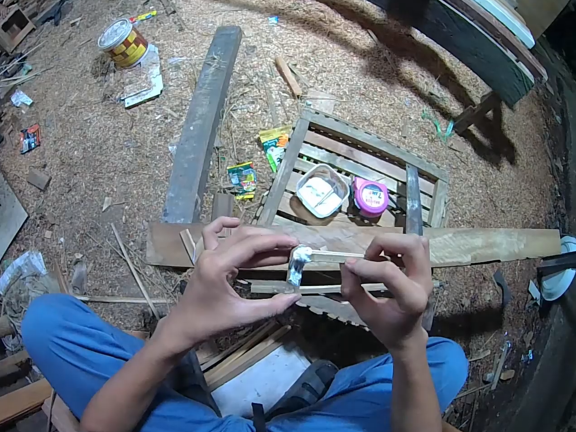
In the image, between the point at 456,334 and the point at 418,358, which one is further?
the point at 456,334

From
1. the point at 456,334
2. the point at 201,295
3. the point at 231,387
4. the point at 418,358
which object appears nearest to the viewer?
the point at 201,295

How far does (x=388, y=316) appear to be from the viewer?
9.63 inches

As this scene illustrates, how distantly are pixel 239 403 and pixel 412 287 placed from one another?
23.14 inches

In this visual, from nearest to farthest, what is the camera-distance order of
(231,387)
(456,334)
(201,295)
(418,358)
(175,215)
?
(201,295), (418,358), (231,387), (175,215), (456,334)

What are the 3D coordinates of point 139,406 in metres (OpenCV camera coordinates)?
(-0.172, 0.228, 0.239)

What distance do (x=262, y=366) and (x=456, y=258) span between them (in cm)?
52.7

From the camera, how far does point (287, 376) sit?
2.059 feet

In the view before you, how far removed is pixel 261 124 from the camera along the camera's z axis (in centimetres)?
102.8

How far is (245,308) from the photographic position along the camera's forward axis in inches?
9.62

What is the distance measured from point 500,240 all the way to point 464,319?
23.49 inches

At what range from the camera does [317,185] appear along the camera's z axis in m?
0.597

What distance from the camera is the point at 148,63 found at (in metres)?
1.013

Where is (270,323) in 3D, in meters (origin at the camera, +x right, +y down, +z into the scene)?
(-0.052, 0.336, 0.831)

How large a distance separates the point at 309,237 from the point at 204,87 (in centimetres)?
78.6

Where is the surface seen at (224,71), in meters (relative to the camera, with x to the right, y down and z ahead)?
(-0.240, -0.575, 0.980)

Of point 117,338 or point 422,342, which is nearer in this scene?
point 422,342

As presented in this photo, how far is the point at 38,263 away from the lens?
74.4 centimetres

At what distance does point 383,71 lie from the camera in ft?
3.735

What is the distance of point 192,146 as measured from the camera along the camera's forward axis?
897mm

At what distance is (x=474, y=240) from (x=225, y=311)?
0.589 meters

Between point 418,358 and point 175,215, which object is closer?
point 418,358

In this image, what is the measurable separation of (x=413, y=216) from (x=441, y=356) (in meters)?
0.291
